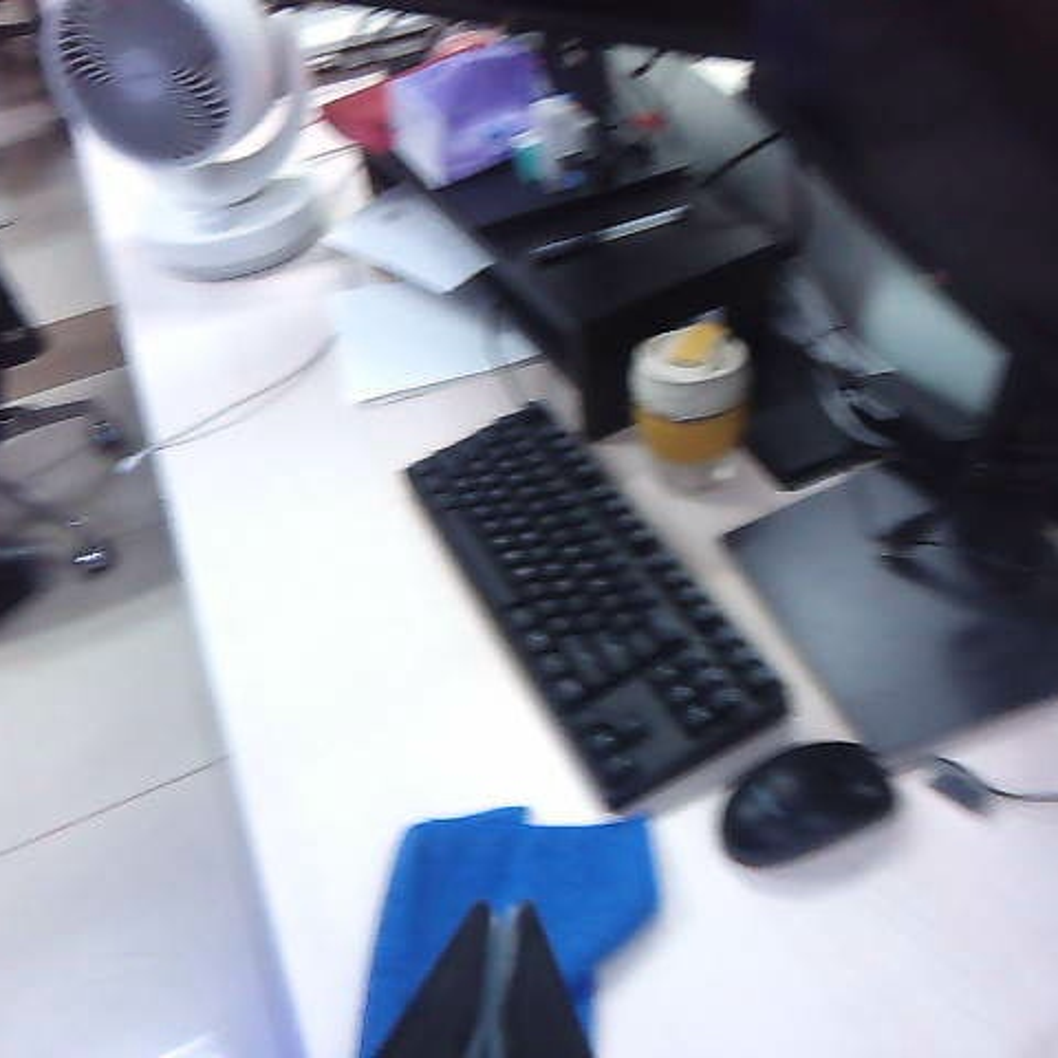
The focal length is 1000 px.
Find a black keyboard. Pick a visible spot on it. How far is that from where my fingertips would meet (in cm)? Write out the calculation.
Where the fingertips would meet: at (500, 916), depth ≈ 9.6 cm
Black keyboard: at (653, 684), depth ≈ 64.9 cm
Ahead = object depth - fingertip depth = 64.9 - 9.6 = 55.3 cm
Right of the fingertips ≈ 4.7 cm
Down from the fingertips ≈ 6.6 cm
Straight-line distance = sqrt(ahead^2 + right^2 + down^2) = sqrt(55.3^2 + 4.7^2 + 6.6^2) = 55.9 cm
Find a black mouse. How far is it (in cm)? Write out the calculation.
Position in the image: (818, 792)
Opposite edges: (724, 834), (878, 764)
Size in pixels = sqrt((878 - 724)^2 + (834 - 764)^2) = 169 px
True size ≈ 10.4 cm
Depth = focal length * true size / size in pixels = 1000 * 10.4 / 169 = 61.5 cm
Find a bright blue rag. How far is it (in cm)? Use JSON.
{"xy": [589, 876], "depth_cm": 58.3}
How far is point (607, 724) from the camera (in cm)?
63.4
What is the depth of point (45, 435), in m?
2.253
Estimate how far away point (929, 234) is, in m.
0.548
